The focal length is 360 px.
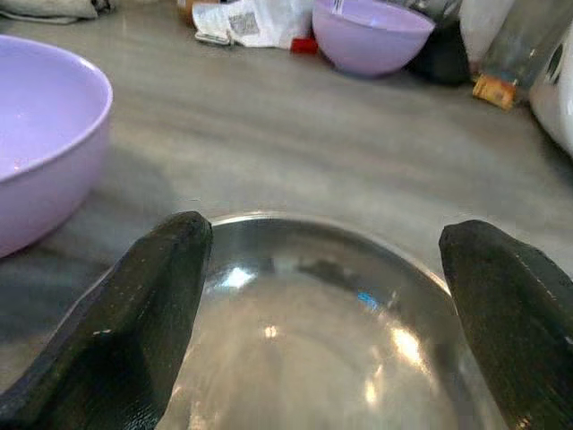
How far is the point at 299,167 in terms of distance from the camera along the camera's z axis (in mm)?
260

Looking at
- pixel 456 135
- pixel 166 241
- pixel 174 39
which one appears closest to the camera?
pixel 166 241

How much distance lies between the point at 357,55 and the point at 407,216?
232 mm

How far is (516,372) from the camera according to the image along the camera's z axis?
2.68 inches

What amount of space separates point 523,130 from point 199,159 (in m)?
0.342

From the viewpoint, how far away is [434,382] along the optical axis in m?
0.145

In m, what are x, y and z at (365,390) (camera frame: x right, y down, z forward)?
(0.030, 0.070, 0.138)

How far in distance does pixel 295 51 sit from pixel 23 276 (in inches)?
15.30

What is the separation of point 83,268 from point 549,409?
174 millimetres

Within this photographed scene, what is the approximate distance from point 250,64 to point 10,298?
32.6 cm

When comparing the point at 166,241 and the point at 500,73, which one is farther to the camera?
the point at 500,73

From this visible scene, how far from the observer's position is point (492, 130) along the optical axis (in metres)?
0.370

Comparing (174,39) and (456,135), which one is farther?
(174,39)

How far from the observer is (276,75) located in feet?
1.264

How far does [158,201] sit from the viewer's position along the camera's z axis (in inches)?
8.25

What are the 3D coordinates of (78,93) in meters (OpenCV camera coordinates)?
(-0.105, -0.058, 0.183)

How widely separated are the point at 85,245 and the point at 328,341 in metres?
0.125

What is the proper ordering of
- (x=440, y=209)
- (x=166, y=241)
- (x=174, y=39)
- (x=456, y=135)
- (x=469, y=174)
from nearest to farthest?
(x=166, y=241)
(x=440, y=209)
(x=469, y=174)
(x=456, y=135)
(x=174, y=39)

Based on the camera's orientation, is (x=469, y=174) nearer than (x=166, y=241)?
No

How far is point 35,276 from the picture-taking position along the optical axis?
160 millimetres

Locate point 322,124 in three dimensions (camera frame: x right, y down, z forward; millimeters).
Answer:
(32, -73, 318)

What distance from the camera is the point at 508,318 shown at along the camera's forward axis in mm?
70

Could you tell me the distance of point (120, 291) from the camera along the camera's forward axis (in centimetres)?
6.2
